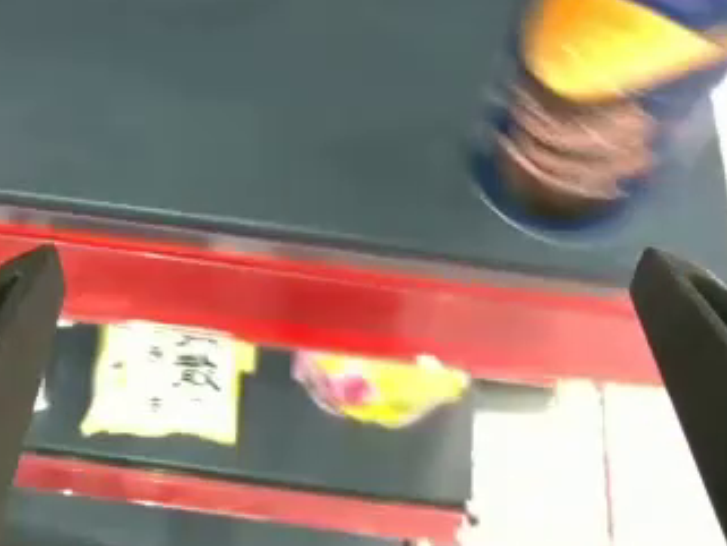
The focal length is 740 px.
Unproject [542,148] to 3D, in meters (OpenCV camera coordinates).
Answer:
(0.053, -0.037, 0.232)

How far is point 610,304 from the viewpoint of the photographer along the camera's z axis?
264 millimetres

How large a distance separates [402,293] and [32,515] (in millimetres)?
873

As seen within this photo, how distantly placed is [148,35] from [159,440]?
422 mm

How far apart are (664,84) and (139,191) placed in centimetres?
16.6

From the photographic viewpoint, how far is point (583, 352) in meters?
0.276

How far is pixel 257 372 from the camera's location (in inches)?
26.58

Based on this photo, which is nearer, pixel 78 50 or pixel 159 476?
pixel 78 50

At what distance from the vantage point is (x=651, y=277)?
0.401 ft

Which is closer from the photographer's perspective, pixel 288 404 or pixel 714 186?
pixel 714 186

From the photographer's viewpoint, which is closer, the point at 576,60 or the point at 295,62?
the point at 576,60

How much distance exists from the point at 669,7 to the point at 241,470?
53.2cm

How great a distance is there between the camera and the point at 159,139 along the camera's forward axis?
0.879 ft

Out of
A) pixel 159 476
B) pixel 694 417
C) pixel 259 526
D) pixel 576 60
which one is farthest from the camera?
pixel 259 526

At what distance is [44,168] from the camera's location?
10.09 inches

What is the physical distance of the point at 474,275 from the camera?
0.259 meters

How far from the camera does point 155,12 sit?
0.986ft

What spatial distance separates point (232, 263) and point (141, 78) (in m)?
0.087

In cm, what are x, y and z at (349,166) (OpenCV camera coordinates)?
(-0.5, -3.8, 27.1)

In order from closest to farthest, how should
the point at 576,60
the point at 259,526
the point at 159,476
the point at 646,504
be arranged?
1. the point at 576,60
2. the point at 646,504
3. the point at 159,476
4. the point at 259,526

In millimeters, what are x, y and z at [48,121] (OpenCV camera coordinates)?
(-116, -56, 267)

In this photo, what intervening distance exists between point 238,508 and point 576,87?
0.532 meters

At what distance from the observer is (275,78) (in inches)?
11.34
